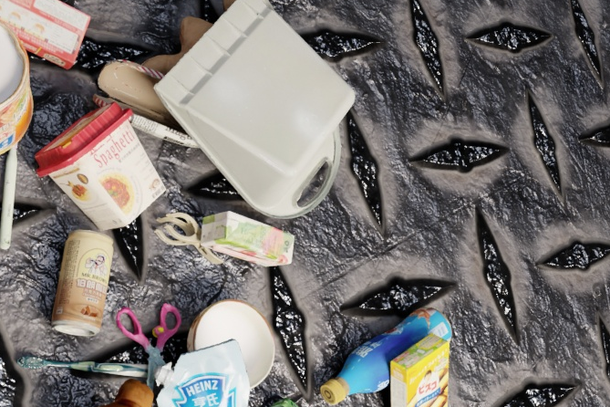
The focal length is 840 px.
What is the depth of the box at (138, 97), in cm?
108.0
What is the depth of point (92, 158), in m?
0.956
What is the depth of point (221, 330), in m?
1.016
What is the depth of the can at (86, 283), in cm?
98.8
